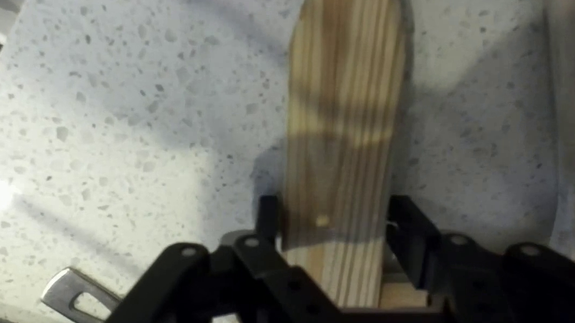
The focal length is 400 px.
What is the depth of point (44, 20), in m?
0.138
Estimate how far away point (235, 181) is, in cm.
16.1
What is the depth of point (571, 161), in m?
0.162
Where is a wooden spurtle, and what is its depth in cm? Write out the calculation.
Position in the image: (340, 114)
Endpoints: (286, 142), (390, 147)
Size in the image = √((390 - 286)² + (147 - 142)²) = 104 px
Physical size ≈ 4.1 cm
Depth = focal length × physical size / size in the image = 400 × 4.1 / 104 = 15.8 cm
